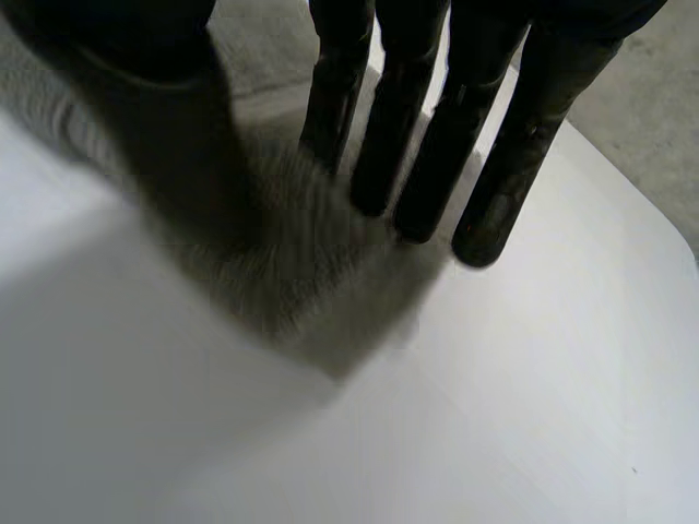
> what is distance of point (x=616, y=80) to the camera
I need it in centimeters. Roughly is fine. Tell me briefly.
Point (x=616, y=80) lies at roughly 53 centimetres from the camera.
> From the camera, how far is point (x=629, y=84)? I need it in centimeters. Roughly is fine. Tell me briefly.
Point (x=629, y=84) is at a depth of 52 centimetres.
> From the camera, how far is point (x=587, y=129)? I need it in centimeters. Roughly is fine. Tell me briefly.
Measured from the camera, point (x=587, y=129) is 57 centimetres away.
